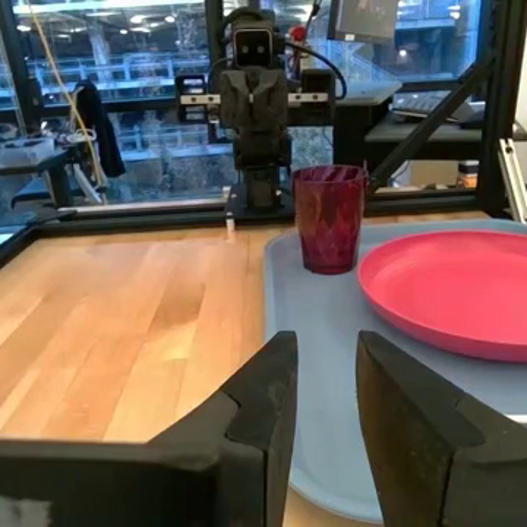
With 300 mm more along my pointing direction, would I still be short of the cup at (327, 185)?
Answer: yes
Quick one: lateral offset from the jaws to the cup at (327, 185) (mm)? Roughly is fine.
Answer: right: 38
